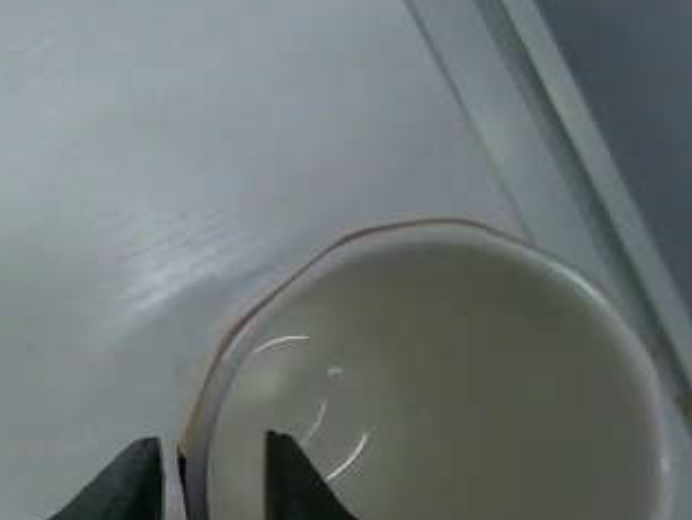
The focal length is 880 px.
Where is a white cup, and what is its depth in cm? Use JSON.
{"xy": [467, 390], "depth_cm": 17.1}
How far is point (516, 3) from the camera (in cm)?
29.0
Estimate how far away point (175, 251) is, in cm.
25.2
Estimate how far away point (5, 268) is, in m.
0.24
